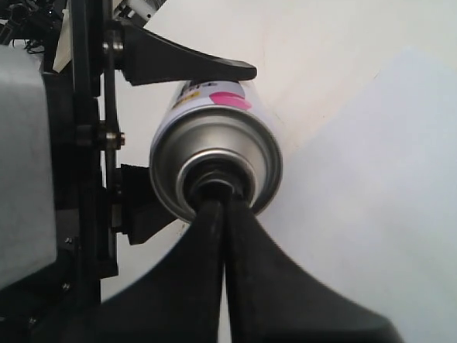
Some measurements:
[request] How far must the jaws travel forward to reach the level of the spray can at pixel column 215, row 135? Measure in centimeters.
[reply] Approx. 3.9 cm
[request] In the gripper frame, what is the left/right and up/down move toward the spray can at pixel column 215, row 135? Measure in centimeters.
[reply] 0.2 cm left / 2.4 cm up
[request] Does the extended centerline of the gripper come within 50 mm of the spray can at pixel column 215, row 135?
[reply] Yes
